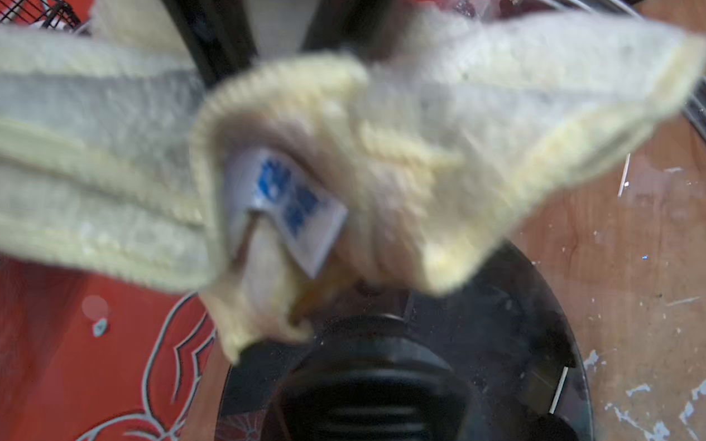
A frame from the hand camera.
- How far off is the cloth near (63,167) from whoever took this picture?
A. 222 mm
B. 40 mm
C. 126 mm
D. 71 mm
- D. 71 mm
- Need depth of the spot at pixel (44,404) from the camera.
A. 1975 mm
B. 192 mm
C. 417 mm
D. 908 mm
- C. 417 mm
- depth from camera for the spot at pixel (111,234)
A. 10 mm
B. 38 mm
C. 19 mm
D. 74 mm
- D. 74 mm
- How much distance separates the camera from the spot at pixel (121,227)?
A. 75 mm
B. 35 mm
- A. 75 mm
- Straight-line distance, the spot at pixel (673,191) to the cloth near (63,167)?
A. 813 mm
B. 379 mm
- B. 379 mm
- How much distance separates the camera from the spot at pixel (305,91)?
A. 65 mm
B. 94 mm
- A. 65 mm
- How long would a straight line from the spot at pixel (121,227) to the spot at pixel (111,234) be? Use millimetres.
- 2 mm
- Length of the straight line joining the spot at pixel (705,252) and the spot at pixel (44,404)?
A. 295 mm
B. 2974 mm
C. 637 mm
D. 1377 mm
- C. 637 mm
